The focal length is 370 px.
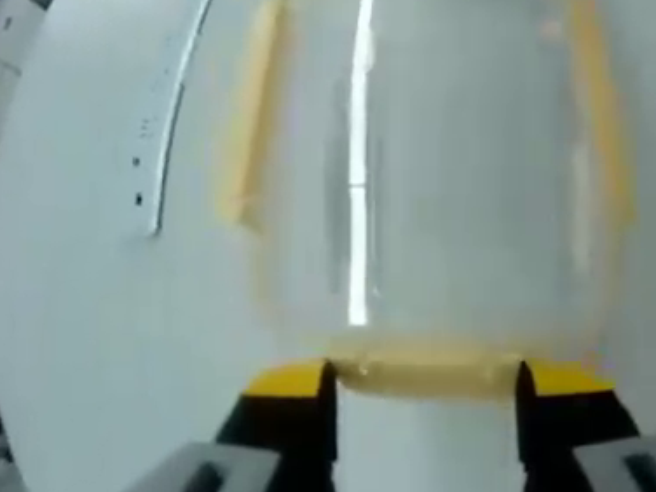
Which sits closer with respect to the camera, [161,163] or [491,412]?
[491,412]

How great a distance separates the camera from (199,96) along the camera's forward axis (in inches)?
10.56

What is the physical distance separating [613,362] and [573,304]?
0.143 ft

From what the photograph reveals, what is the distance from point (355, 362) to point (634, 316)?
0.156 meters

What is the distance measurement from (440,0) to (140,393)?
1.258 feet

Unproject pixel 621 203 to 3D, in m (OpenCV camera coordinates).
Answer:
(0.158, -0.019, 0.153)

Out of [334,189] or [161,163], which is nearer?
[334,189]

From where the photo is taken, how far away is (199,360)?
0.244 meters

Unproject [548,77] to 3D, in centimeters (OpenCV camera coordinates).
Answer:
(12.8, -9.9, 17.3)

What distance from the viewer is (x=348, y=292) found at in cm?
20.8

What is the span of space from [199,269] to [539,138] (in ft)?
0.766

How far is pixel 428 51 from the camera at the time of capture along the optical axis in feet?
0.664

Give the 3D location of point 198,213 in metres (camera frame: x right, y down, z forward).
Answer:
(-0.095, -0.020, 0.254)

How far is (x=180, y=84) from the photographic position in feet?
0.918

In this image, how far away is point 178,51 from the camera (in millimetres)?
289

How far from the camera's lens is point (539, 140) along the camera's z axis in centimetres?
17.4

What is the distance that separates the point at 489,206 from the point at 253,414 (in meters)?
0.156

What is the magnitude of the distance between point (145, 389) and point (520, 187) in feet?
1.036

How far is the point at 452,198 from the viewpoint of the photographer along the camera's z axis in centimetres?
19.0

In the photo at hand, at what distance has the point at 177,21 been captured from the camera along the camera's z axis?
300 millimetres

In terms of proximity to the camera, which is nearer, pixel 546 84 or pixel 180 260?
pixel 546 84

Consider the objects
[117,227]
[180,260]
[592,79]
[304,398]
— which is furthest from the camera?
[117,227]

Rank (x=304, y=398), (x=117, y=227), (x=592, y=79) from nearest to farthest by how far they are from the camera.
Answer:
(x=304, y=398) < (x=592, y=79) < (x=117, y=227)
